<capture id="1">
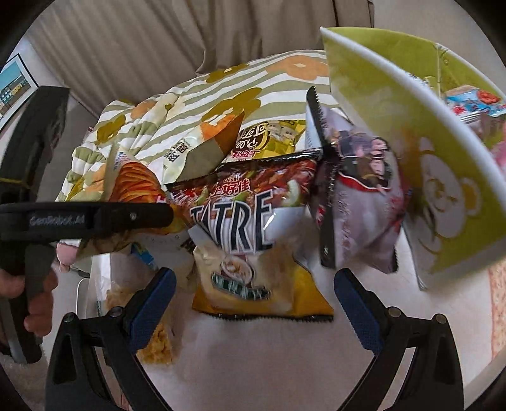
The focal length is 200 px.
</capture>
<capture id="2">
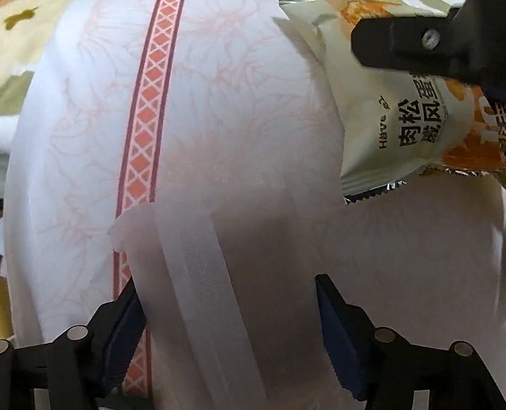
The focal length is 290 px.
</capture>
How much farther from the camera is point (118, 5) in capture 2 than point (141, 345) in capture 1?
78 mm

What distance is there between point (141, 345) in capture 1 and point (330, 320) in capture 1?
143 mm

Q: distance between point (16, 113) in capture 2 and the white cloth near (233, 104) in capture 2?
317 mm

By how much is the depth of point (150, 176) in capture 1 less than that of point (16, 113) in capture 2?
119 mm

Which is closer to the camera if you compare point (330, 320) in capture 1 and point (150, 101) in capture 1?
point (330, 320) in capture 1

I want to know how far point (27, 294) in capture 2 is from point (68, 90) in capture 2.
110 mm

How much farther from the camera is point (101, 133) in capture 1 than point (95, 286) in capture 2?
650 mm

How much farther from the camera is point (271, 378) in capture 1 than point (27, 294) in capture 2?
21 mm

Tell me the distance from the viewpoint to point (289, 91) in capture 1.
518 mm

